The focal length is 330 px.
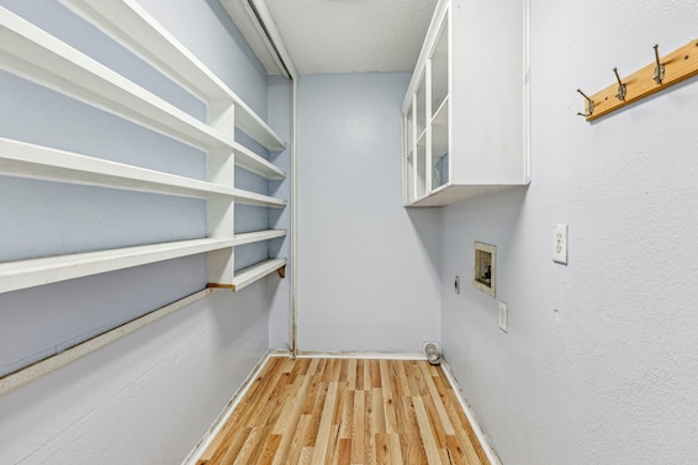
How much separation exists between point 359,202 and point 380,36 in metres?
1.27

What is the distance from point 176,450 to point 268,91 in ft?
8.55

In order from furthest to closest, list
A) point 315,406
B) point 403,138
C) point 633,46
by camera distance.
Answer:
point 403,138, point 315,406, point 633,46

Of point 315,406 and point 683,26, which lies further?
point 315,406

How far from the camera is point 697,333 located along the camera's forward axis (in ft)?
2.01

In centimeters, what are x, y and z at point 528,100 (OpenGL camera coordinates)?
(70, 52, -126)

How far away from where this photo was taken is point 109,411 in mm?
1107

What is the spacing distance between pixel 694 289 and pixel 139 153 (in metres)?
1.61

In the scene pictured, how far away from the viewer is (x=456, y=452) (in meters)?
1.68

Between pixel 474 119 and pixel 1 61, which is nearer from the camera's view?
pixel 1 61

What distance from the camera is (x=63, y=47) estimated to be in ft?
2.45

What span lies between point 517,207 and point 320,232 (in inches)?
70.4

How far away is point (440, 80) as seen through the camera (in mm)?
1783

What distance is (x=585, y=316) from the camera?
37.0 inches

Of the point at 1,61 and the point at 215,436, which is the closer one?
the point at 1,61

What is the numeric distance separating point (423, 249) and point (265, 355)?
163 cm

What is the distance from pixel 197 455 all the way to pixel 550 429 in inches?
62.5

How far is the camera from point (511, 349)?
1.43m

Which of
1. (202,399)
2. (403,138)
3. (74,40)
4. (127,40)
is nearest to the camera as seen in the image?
(74,40)

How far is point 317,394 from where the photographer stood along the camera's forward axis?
2.26 m

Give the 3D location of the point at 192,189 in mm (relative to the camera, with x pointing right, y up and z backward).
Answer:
(-641, 180, -1357)

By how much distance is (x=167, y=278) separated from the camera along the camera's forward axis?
138 centimetres

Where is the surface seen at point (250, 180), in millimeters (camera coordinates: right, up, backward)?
(-713, 381, -2393)
